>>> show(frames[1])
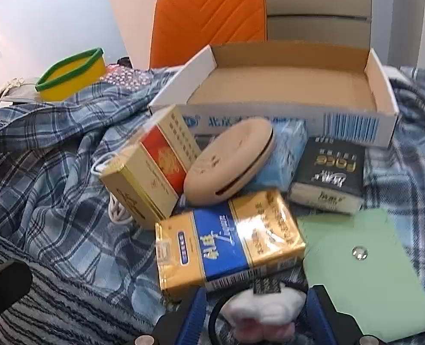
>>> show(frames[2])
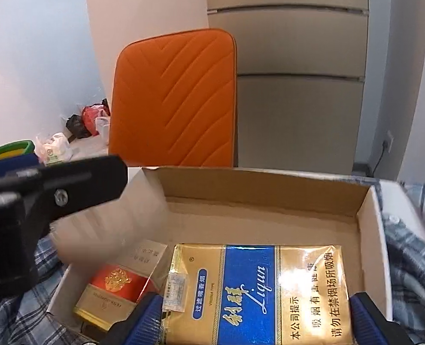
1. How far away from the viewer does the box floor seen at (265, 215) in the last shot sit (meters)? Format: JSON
{"estimate_m": 0.250}
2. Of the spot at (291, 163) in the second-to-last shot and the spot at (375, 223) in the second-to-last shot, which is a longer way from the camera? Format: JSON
{"estimate": "spot at (291, 163) in the second-to-last shot"}
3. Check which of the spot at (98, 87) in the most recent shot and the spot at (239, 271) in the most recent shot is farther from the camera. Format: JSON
{"estimate": "spot at (98, 87) in the most recent shot"}
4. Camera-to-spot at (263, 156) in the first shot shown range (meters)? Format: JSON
{"estimate_m": 0.161}
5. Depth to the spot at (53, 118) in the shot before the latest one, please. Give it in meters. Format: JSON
{"estimate_m": 0.298}
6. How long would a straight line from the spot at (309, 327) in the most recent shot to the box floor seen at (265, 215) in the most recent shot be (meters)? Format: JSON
{"estimate_m": 0.164}
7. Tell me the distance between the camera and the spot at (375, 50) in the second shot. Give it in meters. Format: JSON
{"estimate_m": 1.081}
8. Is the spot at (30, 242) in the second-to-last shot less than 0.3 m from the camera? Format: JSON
{"estimate": true}
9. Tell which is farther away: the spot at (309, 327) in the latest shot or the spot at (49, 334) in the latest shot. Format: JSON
{"estimate": "spot at (49, 334) in the latest shot"}
